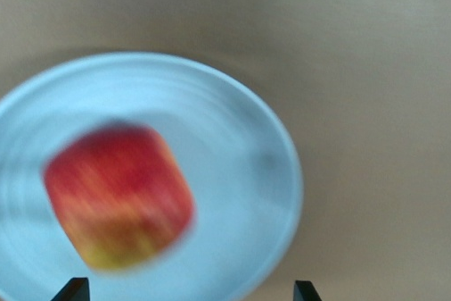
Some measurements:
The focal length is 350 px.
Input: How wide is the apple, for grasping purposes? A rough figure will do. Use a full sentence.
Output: The apple measures 8cm across.
